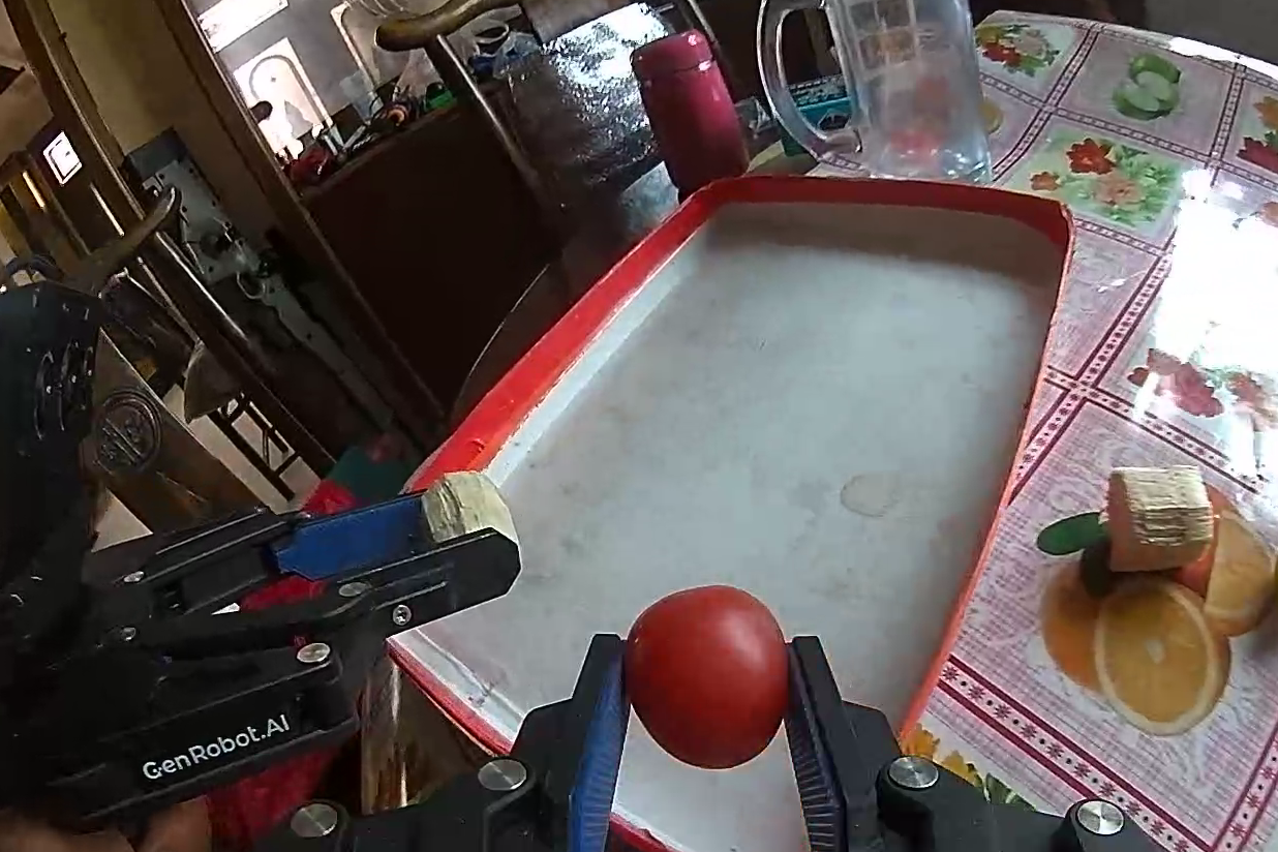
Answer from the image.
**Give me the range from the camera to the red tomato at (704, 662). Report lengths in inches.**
About 4.1 inches

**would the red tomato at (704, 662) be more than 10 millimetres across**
Yep

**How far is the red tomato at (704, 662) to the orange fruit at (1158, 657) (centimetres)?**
About 13.6 centimetres

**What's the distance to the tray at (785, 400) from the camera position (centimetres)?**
About 25.1 centimetres

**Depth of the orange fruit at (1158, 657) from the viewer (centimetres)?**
About 14.2 centimetres

